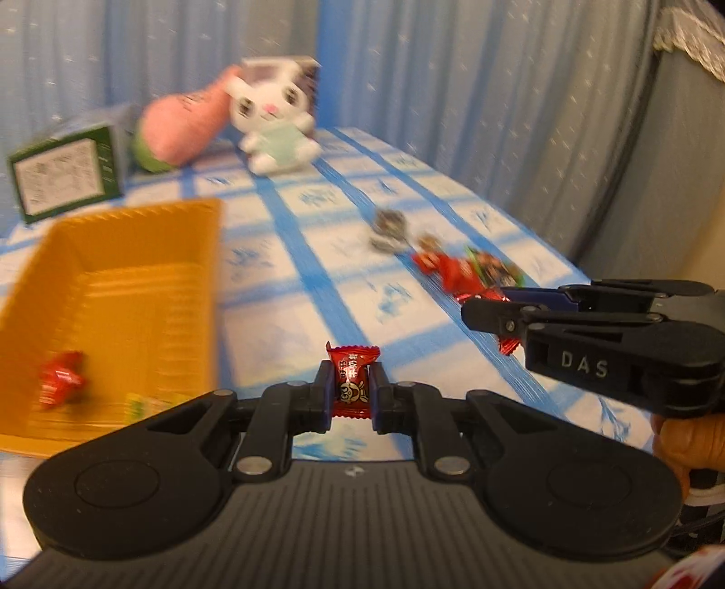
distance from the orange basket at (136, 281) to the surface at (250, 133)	12.4in.
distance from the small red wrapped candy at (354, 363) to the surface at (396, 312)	7.0in.
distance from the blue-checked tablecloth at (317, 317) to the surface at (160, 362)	5.7in.
